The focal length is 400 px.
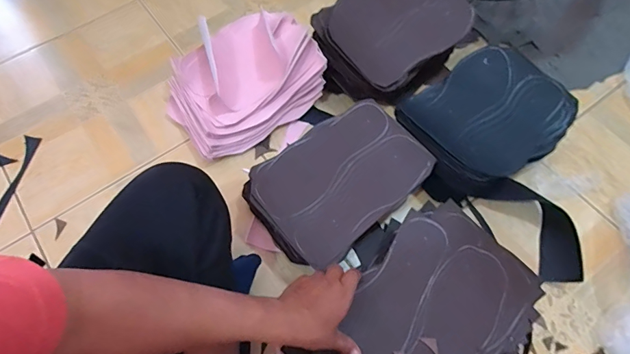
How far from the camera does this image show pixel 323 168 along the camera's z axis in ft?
2.103

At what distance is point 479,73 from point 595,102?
10.48 inches

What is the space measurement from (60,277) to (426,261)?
45.9cm

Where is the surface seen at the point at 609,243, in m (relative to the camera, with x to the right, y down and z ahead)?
(0.473, 0.107, 0.688)

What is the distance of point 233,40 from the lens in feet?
2.557

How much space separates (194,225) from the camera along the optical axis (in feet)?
1.564

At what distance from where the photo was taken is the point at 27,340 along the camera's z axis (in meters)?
0.265

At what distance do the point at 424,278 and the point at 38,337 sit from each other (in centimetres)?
46.5

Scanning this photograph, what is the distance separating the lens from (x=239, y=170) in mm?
716

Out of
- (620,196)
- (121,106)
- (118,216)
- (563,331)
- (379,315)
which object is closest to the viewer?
(118,216)

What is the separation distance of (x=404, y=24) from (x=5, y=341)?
734mm

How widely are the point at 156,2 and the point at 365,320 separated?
0.810 metres

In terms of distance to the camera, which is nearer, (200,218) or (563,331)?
(200,218)

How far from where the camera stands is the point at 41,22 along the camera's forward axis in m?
0.849

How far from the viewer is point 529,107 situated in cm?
69.8

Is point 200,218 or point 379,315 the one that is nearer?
point 200,218

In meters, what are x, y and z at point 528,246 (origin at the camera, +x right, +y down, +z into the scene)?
(0.339, 0.112, 0.671)

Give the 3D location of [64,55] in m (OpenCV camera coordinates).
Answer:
(-0.535, -0.258, 0.814)

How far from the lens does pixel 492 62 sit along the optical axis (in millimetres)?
733

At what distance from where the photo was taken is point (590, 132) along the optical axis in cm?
77.7

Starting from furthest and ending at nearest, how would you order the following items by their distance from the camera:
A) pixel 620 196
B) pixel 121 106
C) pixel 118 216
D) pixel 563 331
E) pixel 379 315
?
pixel 121 106 → pixel 620 196 → pixel 563 331 → pixel 379 315 → pixel 118 216

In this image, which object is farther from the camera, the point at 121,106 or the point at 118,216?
the point at 121,106

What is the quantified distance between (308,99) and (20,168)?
538 millimetres
